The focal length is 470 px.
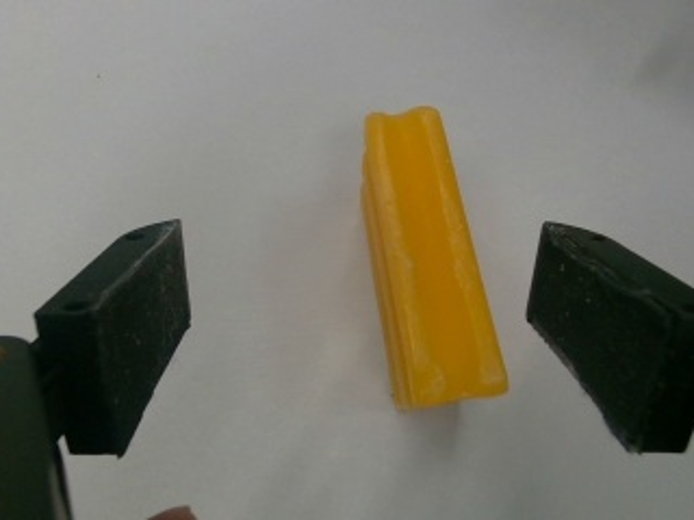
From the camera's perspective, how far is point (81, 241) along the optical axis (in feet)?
0.778

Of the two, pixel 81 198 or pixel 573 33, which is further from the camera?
pixel 573 33

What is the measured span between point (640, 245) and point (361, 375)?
0.490 feet

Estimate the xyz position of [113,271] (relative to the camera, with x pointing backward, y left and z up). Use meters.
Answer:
(-0.080, 0.040, -0.002)

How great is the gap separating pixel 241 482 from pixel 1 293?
0.153m

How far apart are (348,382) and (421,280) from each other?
0.076 m

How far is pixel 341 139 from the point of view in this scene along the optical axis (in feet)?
0.829

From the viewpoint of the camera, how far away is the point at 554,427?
20.5cm

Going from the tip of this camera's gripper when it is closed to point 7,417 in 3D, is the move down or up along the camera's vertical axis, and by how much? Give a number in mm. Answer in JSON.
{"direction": "down", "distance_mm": 24}

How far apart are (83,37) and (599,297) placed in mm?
318

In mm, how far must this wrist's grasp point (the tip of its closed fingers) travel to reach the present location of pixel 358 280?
122

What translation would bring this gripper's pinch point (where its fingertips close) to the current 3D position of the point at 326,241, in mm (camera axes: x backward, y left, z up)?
(-128, 11, 5)

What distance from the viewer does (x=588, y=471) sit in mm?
199

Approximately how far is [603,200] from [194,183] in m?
0.210

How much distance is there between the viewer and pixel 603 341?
0.084 meters

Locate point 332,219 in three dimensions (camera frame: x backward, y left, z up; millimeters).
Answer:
(-239, 7, 20)

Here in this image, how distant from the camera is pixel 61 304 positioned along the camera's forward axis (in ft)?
0.228

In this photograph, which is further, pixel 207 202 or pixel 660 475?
pixel 207 202

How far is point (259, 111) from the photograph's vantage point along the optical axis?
259mm

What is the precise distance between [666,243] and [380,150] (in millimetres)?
156

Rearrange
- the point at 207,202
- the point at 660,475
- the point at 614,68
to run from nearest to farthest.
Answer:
the point at 660,475 → the point at 207,202 → the point at 614,68

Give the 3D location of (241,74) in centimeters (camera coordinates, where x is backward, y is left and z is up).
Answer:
(-26.6, 6.0, 10.6)

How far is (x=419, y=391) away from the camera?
0.486 ft

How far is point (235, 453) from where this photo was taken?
0.203 meters

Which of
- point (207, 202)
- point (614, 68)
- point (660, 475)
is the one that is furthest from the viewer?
point (614, 68)

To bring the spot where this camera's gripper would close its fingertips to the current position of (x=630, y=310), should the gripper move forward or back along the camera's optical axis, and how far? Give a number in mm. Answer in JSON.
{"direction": "back", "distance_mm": 30}

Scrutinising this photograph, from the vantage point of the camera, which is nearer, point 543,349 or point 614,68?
point 543,349
